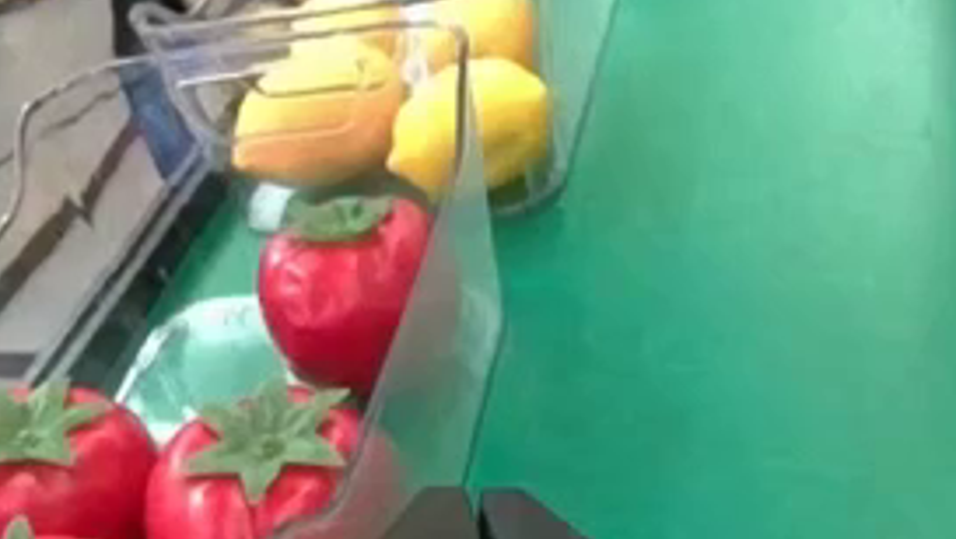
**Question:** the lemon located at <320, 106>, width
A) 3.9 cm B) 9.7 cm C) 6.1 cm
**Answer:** C

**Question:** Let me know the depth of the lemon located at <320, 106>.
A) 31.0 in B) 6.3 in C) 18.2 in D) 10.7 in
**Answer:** C

